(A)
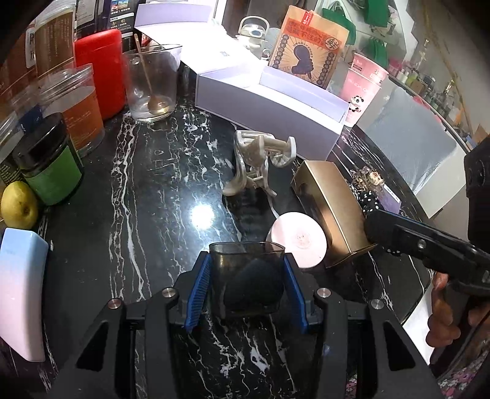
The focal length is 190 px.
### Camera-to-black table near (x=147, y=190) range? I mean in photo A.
around 0.164 meters

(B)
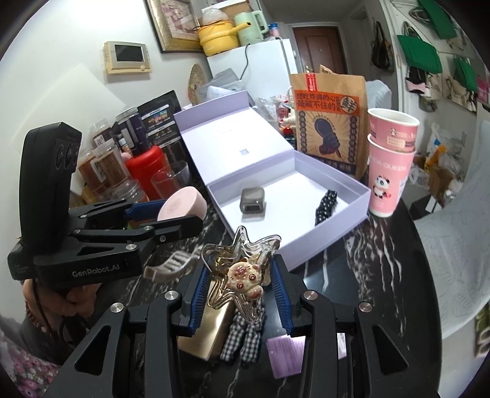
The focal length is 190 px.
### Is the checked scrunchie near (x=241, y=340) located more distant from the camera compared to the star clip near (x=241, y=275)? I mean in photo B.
yes

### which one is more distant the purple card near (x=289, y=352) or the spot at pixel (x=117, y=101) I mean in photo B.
the spot at pixel (x=117, y=101)

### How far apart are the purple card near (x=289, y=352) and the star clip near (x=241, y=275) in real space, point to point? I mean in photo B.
around 0.144 meters

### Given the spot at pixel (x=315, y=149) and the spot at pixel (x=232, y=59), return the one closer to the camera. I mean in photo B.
the spot at pixel (x=315, y=149)

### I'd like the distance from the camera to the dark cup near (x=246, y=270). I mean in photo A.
around 0.090 meters

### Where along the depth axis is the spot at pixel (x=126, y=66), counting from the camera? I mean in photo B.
around 0.448 meters

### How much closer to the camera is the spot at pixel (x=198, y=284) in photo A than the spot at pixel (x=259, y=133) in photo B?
0.359 meters

